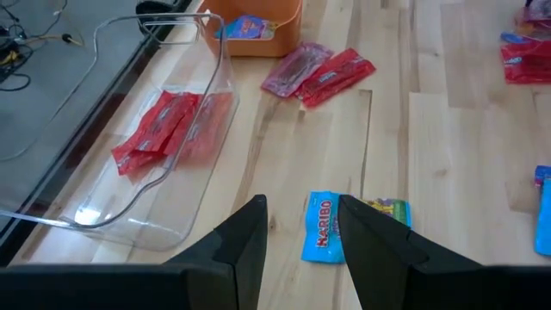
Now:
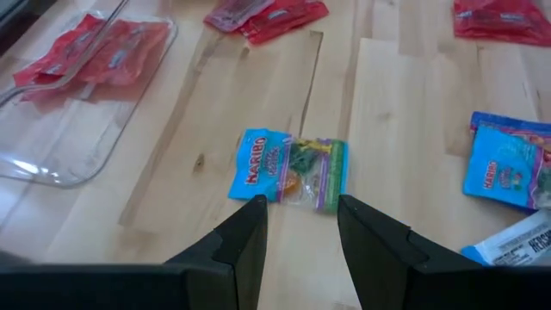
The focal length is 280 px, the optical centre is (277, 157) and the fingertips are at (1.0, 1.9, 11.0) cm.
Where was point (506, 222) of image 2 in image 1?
out of view
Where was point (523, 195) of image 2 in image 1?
out of view
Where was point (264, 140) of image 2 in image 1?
[330, 204]
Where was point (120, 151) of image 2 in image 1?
[203, 217]
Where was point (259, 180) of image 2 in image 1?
[329, 243]
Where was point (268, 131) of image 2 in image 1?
[331, 193]
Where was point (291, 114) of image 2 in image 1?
[350, 176]
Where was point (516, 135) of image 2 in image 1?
out of view
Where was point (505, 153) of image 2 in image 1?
out of view
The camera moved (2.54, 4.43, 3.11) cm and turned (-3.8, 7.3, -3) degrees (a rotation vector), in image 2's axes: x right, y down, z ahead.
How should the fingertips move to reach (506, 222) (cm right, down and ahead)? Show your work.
Same point in image 1: out of view, so can't triangulate
Depth by eye ~ 22.0 cm
Right of the camera ~ 18.2 cm
Down from the camera ~ 5.2 cm
Offset = (right, down, depth) - fingertips = (18.2, 5.2, 22.0) - (1.0, 1.9, 11.0) = (17.2, 3.3, 11.0) cm
Between the fingers? no
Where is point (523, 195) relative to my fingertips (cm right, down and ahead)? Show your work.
Same point in image 1: out of view, so can't triangulate
Depth by eye ~ 21.1 cm
Right of the camera ~ 18.8 cm
Down from the camera ~ 2.9 cm
Offset = (right, down, depth) - fingertips = (18.8, 2.9, 21.1) - (1.0, 1.9, 11.0) = (17.8, 1.0, 10.1) cm
Between the fingers? no
